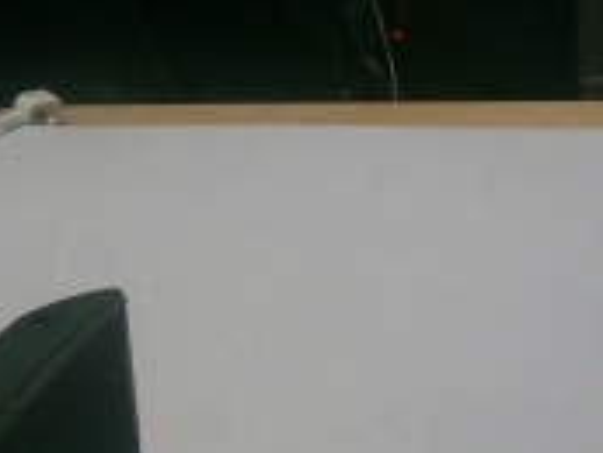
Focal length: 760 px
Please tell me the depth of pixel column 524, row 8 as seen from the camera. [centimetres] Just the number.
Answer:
189.0
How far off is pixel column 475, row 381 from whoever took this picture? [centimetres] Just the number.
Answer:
24.8
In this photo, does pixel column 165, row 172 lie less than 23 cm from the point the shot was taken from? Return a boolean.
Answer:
False
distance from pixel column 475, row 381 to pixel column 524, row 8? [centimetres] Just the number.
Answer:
181.9
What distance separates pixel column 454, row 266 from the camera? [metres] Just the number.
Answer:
0.316
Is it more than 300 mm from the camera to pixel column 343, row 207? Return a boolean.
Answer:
True
